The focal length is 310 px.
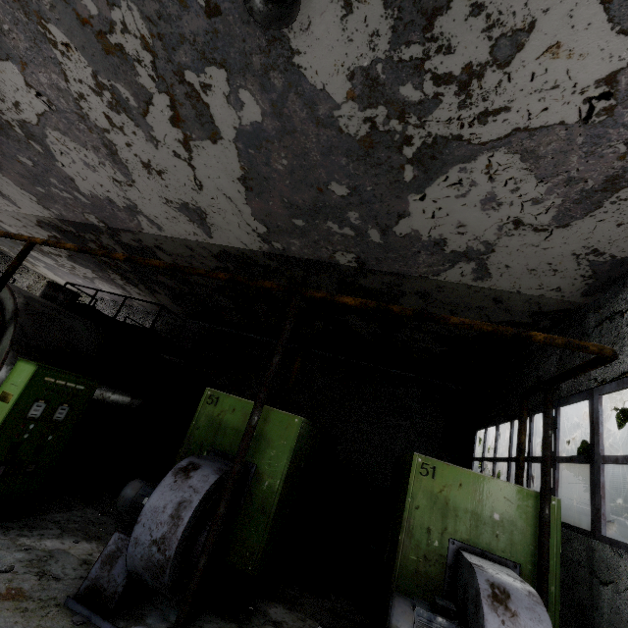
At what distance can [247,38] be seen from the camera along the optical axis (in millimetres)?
3914

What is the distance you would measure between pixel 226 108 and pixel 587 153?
16.6ft

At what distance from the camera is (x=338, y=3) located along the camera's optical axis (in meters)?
3.34

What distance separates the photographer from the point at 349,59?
12.4 feet

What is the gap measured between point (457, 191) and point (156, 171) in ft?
20.2

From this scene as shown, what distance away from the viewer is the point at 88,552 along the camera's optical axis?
5.09 metres

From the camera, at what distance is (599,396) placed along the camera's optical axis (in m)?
5.70

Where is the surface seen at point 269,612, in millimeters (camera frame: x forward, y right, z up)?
(5086, -723, -4840)

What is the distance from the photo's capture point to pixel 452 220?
18.4 ft

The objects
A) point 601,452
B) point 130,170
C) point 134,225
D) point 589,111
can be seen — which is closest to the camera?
point 589,111

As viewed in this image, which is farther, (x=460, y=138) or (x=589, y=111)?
(x=460, y=138)

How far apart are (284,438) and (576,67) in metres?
6.13

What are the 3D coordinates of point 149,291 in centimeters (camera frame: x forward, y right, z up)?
(1612, -844, 113)

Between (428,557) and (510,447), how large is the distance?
20.3 feet

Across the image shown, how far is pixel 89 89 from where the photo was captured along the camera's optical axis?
5.39 meters

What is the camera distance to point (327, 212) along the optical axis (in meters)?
6.42

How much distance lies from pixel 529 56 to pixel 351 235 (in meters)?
3.97

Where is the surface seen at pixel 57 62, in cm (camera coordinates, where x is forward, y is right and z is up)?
(508, -415, 407)

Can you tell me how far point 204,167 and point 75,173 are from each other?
4.25 m

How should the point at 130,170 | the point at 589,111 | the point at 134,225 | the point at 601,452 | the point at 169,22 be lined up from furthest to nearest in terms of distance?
the point at 134,225, the point at 130,170, the point at 601,452, the point at 169,22, the point at 589,111

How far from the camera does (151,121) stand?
561 cm

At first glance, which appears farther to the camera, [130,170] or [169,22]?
[130,170]
